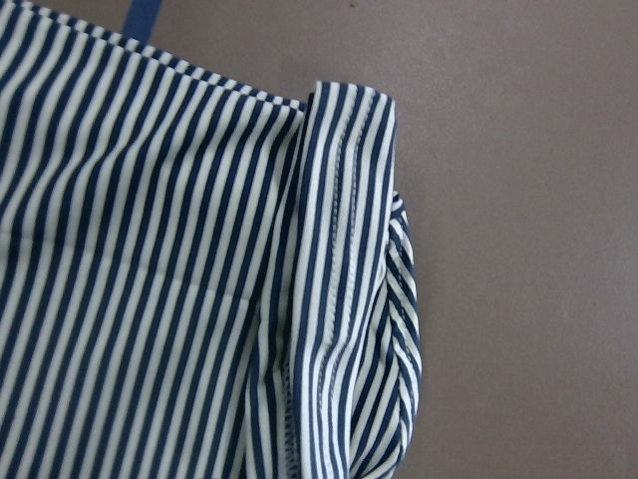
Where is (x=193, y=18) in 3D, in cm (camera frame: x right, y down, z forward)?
(-4.7, -8.2, 17.3)

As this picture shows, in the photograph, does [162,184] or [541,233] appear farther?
[541,233]

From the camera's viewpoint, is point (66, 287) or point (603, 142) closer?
point (66, 287)

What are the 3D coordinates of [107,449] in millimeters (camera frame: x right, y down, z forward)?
(-71, 71, 154)

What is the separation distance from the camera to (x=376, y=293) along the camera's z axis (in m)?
0.180

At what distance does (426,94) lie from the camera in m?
0.195

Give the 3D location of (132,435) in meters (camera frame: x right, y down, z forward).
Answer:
(-0.064, 0.067, 0.156)

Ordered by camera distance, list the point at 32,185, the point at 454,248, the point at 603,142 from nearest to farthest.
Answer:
the point at 32,185 → the point at 454,248 → the point at 603,142

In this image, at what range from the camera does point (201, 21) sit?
174mm

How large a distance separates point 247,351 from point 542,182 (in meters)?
0.148

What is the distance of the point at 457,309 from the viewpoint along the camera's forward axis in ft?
0.632

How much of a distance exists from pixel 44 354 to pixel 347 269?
4.10 inches

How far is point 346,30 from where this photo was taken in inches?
7.39

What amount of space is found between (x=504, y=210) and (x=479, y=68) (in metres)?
0.063

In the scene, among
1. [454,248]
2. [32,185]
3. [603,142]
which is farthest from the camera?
[603,142]

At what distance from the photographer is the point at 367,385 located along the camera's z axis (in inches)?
6.87

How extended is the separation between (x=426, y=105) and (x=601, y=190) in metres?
0.094

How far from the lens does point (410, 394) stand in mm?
173

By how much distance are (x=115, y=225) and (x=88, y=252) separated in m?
0.013

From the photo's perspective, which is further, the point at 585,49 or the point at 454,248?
the point at 585,49

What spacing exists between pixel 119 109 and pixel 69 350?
83 millimetres

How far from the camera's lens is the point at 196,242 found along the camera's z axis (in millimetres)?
162

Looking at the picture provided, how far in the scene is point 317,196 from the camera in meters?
0.156
